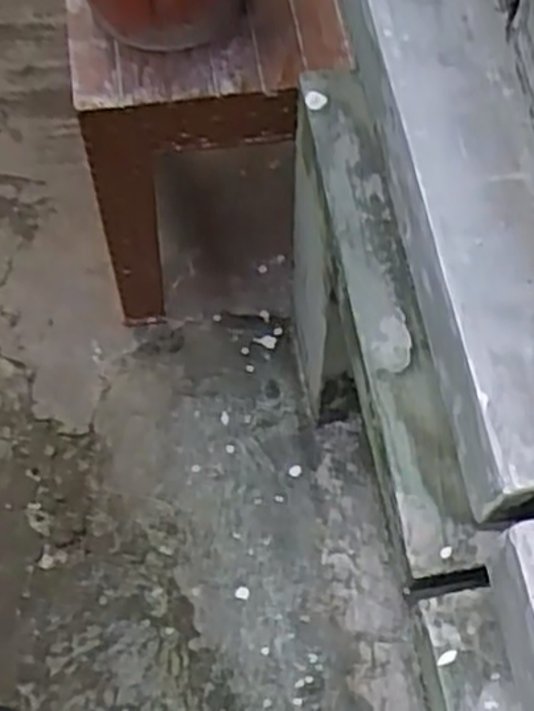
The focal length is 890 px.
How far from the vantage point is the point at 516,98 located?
60.2 centimetres

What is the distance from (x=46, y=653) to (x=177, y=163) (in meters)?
0.84

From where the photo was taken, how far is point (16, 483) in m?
1.34

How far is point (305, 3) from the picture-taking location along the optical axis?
47.10 inches

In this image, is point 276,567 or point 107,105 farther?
point 276,567

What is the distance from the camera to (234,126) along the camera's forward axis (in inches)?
43.76

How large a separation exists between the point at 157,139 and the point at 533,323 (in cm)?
72.9

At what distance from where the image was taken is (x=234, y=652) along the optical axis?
1.22 m

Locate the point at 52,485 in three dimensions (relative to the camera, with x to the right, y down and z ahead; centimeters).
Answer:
(-31.8, 19.6, 133.5)

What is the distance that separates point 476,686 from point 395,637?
20.42 inches

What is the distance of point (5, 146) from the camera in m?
1.64

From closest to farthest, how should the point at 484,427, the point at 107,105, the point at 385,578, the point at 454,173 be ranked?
the point at 484,427
the point at 454,173
the point at 107,105
the point at 385,578

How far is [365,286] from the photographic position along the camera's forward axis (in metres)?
0.86

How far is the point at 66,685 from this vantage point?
1.21 metres

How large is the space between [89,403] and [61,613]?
0.32m

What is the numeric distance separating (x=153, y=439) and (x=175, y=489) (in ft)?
0.29

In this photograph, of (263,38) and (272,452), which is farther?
(272,452)

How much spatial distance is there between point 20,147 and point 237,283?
47.6 centimetres

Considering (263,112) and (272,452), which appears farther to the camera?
(272,452)

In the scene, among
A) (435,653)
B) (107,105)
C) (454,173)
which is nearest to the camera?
(454,173)

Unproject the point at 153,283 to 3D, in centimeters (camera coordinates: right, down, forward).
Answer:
(-17.2, -10.8, 138.9)

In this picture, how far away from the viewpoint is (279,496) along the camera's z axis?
1295mm

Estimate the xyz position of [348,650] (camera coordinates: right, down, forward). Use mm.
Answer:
(113, 410, 1200)
